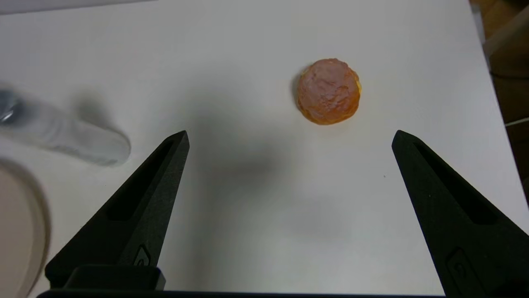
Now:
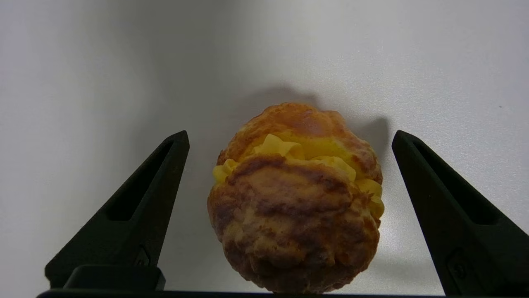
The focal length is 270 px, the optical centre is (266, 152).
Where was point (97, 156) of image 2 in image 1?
[237, 90]
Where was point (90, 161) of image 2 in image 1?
[233, 92]
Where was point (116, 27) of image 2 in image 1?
[256, 46]
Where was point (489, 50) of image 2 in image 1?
[400, 68]
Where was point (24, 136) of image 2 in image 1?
[208, 80]
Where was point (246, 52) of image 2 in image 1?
[306, 59]
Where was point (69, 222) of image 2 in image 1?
[217, 116]
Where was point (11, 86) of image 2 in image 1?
[209, 61]
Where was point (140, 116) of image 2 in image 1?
[259, 77]
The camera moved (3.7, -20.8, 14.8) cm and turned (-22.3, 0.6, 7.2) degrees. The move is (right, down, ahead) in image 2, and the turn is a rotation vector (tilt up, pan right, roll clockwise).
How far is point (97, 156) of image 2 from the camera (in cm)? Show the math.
In image 1: (237, 90)
Lens distortion: small
Without the rotation = (237, 90) rotated by (22.3, -0.6, -7.2) degrees = (212, -33)
Disparity in y = -33 − 156 = -189 px
Pixels from centre = -33 − 152 = -185 px
Depth = (focal length × move down − pixels from centre × move ahead) ÷ disparity = (270 × (-20.8) − (-185) × 14.8) ÷ (-189) = (-5616 − (-2738)) ÷ (-189) = -2878 ÷ (-189) = 15.2 cm
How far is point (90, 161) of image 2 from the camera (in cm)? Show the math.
In image 1: (233, 92)
Lens distortion: small
Without the rotation = (233, 92) rotated by (22.3, -0.6, -7.2) degrees = (208, -30)
Disparity in y = -30 − 161 = -191 px
Pixels from centre = -30 − 152 = -182 px
Depth = (focal length × move down − pixels from centre × move ahead) ÷ disparity = (270 × (-20.8) − (-182) × 14.8) ÷ (-191) = (-5616 − (-2693.6)) ÷ (-191) = -2922.4 ÷ (-191) = 15.3 cm
